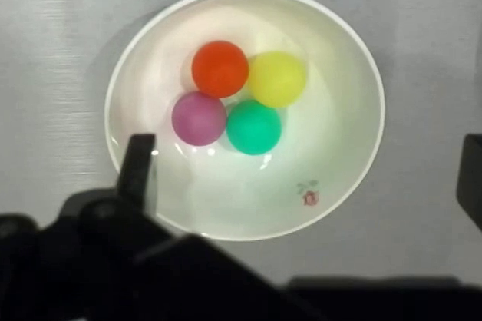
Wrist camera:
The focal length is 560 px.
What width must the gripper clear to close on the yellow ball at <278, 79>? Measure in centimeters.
3.9 cm
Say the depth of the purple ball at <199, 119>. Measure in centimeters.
38.9 cm
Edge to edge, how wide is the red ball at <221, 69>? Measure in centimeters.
3.9 cm
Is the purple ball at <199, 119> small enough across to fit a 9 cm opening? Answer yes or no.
yes
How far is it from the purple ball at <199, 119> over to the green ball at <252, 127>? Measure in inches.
1.5 in
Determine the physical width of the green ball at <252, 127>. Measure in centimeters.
3.8 cm
